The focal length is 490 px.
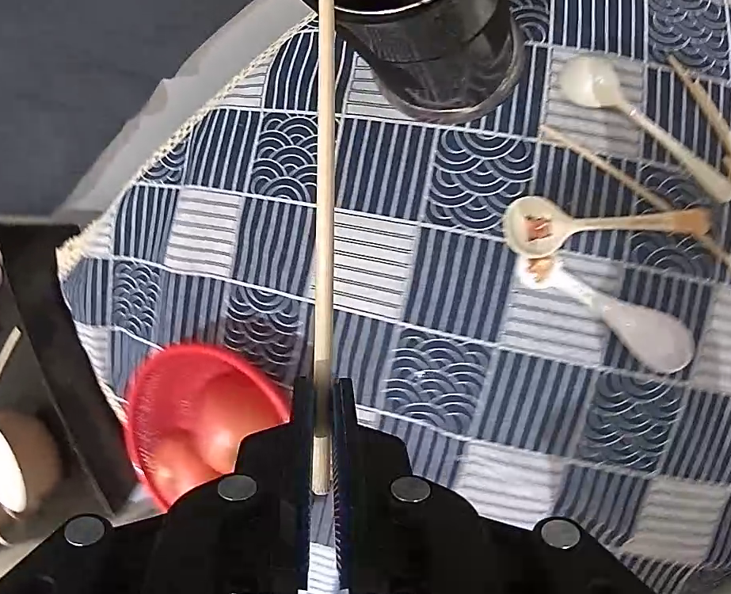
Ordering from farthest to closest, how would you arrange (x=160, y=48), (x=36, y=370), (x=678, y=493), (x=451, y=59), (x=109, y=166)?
(x=109, y=166), (x=36, y=370), (x=160, y=48), (x=678, y=493), (x=451, y=59)

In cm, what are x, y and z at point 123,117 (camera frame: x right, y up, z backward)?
(-23.3, 17.5, -41.1)

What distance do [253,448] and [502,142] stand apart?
0.298 m

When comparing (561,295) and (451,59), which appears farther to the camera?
(561,295)

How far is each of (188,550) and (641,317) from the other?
317 mm

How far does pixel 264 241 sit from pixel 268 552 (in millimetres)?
337

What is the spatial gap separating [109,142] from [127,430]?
0.947ft

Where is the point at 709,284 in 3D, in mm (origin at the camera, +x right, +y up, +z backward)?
(247, 5, -285)

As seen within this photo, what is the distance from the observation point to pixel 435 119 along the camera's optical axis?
339 millimetres

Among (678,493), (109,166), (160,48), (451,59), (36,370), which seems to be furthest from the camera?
(109,166)

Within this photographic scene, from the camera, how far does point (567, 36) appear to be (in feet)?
0.990

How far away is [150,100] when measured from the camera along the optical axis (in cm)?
41.2

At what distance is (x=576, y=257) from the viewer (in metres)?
0.316

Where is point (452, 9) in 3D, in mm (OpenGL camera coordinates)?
(43, 129, -191)

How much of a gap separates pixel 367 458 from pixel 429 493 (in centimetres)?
1.6

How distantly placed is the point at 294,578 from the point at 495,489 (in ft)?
1.025

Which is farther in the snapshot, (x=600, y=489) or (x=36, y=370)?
(x=36, y=370)

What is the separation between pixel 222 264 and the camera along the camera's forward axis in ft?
1.325

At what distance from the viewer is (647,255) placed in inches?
11.81

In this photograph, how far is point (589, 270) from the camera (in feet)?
1.031

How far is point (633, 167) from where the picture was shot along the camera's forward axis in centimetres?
29.8

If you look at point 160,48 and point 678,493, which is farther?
point 160,48

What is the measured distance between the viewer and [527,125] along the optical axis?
320 millimetres
